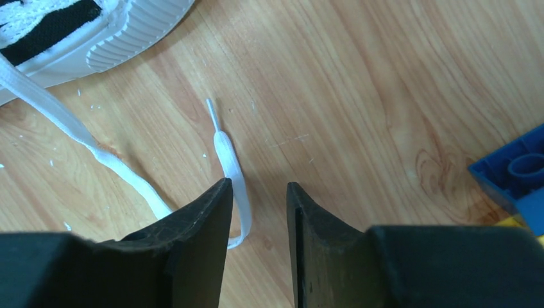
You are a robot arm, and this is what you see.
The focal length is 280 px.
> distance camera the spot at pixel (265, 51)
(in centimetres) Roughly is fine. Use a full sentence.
The spot at pixel (265, 51) appears at a camera distance of 13 centimetres.
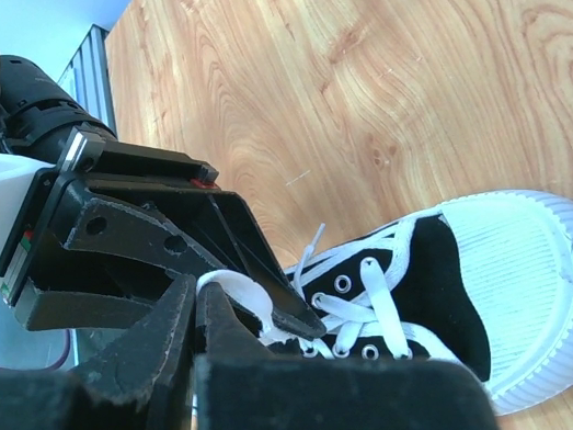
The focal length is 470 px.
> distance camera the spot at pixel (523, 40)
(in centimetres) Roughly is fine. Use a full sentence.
The spot at pixel (523, 40) appears at a camera distance of 26 centimetres.
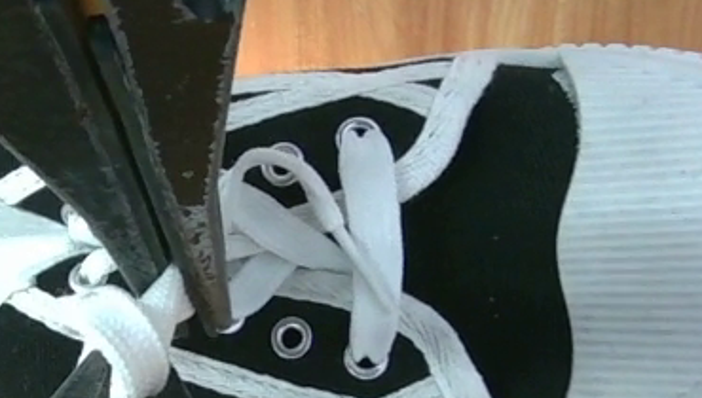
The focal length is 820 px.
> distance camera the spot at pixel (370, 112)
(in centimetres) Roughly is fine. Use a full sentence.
The spot at pixel (370, 112) appears at a camera distance of 17 centimetres.
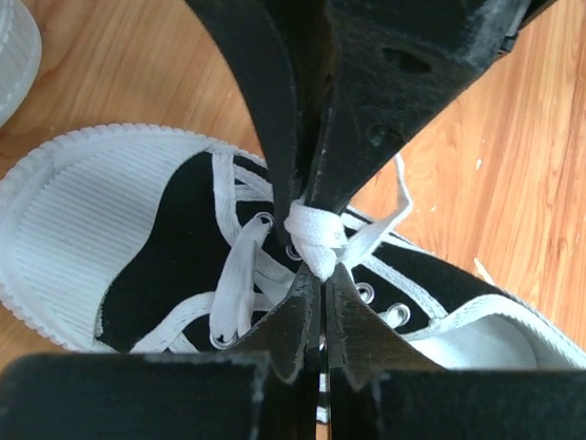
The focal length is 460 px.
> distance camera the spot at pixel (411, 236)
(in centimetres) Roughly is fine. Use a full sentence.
The spot at pixel (411, 236) appears at a camera distance of 24 centimetres.
